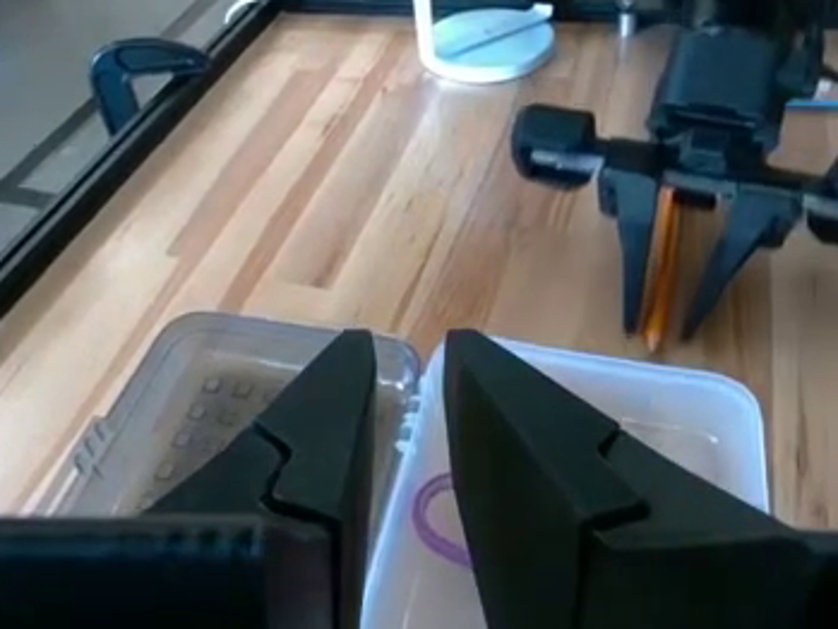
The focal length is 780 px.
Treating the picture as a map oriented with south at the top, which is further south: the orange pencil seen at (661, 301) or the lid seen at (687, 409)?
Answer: the orange pencil
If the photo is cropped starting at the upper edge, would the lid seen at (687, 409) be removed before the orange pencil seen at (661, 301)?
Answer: no
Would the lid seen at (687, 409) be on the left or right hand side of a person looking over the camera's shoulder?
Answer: right
